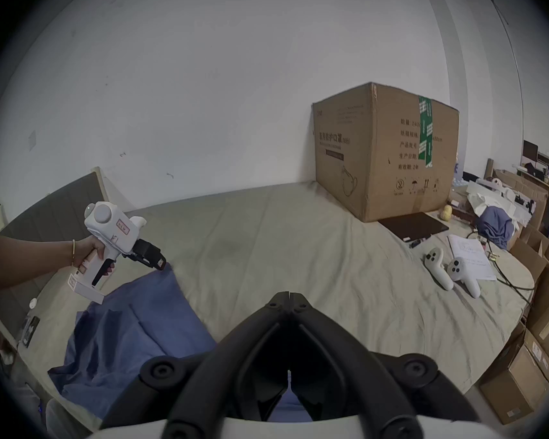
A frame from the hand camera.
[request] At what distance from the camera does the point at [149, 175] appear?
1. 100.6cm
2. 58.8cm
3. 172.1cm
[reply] 1. 100.6cm
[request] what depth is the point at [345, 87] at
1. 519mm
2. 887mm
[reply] 2. 887mm
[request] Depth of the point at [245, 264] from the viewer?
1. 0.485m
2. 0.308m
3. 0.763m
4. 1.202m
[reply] 1. 0.485m
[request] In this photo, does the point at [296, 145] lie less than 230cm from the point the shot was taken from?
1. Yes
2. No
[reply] 1. Yes
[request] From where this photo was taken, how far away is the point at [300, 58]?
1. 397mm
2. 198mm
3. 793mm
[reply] 3. 793mm
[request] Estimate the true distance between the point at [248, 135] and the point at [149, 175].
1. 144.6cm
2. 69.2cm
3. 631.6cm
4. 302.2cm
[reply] 2. 69.2cm
